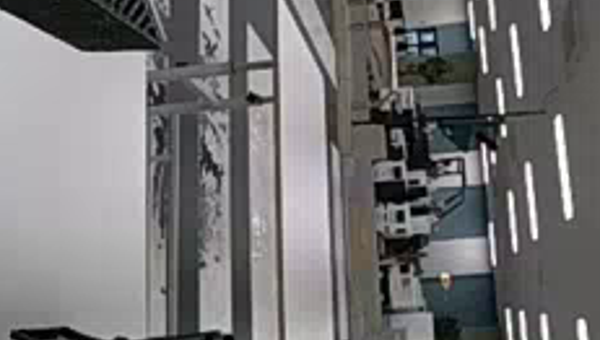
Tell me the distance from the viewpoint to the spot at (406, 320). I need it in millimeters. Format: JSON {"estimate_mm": 9873}
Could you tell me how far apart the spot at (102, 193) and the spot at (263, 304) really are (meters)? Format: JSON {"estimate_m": 3.005}
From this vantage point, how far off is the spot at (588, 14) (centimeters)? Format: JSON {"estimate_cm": 511.6}
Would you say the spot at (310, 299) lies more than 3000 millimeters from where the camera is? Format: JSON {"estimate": false}
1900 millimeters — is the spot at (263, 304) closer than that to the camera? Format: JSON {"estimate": false}
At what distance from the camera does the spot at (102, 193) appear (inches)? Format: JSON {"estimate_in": 25.9}
